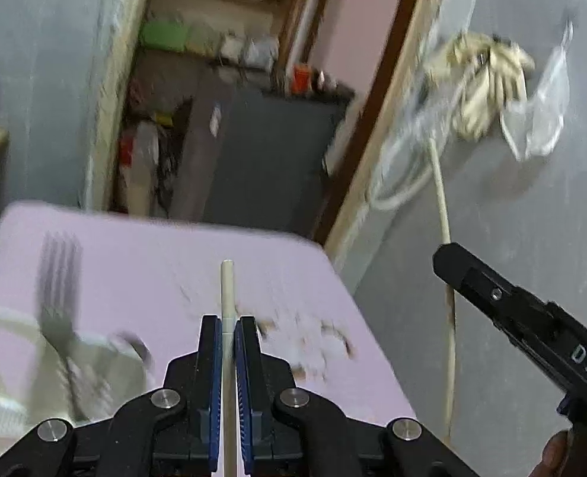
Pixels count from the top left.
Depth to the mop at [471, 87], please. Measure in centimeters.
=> It's 73.4 cm away.
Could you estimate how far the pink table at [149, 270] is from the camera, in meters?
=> 0.421 m or so.
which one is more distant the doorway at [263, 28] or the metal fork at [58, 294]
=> Probably the doorway.
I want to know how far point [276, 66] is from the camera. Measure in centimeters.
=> Roughly 187.3 cm.
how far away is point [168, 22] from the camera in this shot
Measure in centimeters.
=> Approximately 153.9 cm.
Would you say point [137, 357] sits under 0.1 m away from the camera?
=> No
